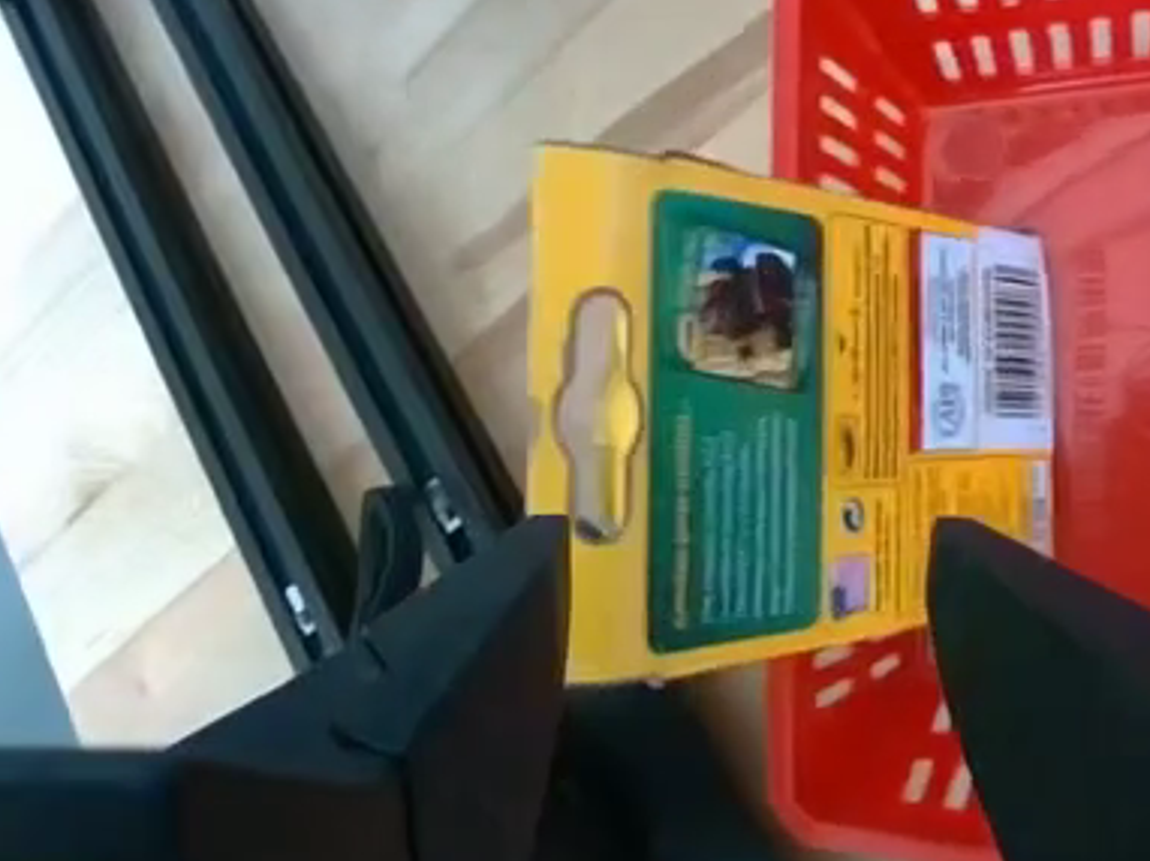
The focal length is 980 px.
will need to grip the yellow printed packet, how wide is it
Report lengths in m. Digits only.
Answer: 0.07
